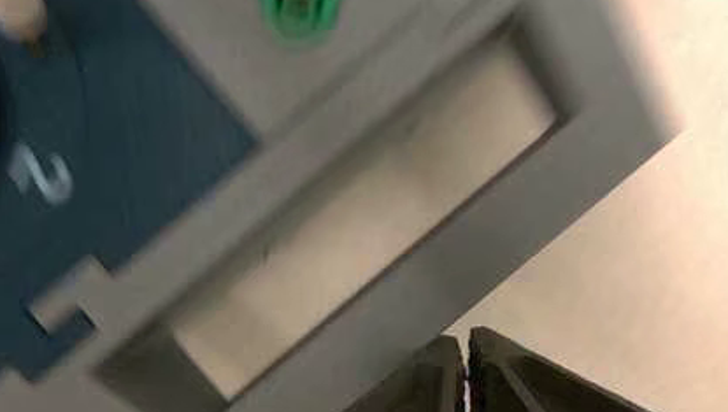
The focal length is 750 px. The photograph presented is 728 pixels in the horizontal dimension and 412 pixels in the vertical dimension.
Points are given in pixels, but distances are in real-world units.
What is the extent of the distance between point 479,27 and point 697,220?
120 millimetres

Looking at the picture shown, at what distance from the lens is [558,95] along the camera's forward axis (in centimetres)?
13.9

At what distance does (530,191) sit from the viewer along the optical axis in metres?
0.140

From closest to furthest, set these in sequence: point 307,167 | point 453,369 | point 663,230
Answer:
point 453,369 → point 307,167 → point 663,230

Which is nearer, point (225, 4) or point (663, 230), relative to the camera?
point (225, 4)

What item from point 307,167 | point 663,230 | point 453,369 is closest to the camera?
point 453,369

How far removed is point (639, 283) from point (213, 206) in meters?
0.139

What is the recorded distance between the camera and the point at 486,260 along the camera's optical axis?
141 millimetres

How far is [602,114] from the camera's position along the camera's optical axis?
0.139 m

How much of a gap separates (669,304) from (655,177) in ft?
0.127

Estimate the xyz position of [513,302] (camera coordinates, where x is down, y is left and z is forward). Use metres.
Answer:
(0.029, -0.045, 0.223)

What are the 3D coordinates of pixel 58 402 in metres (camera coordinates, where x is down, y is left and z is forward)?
(0.037, 0.058, 0.145)

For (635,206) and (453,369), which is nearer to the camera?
(453,369)

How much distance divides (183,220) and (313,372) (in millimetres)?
38

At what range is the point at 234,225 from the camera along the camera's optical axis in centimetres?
14.2

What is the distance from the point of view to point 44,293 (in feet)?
0.475

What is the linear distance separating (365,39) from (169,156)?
43mm

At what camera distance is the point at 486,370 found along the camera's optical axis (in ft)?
0.394

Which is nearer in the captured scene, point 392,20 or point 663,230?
point 392,20

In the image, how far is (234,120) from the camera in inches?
5.56

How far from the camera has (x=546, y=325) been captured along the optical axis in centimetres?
22.3

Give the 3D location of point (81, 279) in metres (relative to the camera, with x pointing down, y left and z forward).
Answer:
(0.014, 0.053, 0.144)

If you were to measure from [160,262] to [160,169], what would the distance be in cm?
1.7
